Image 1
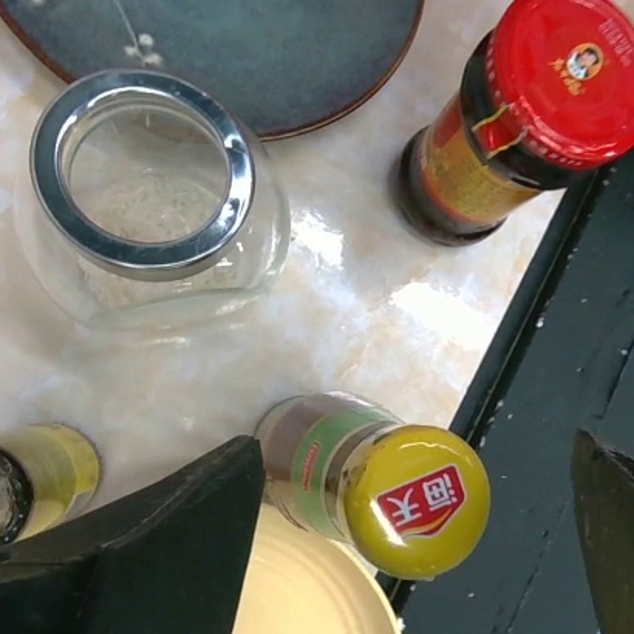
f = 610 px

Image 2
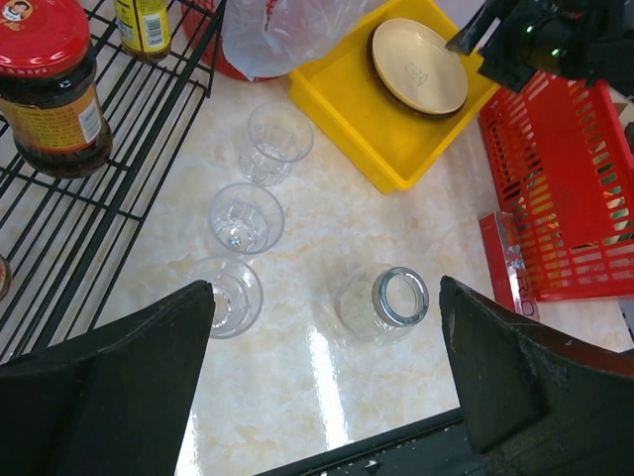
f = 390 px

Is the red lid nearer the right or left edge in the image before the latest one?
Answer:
right
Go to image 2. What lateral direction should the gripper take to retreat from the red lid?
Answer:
right
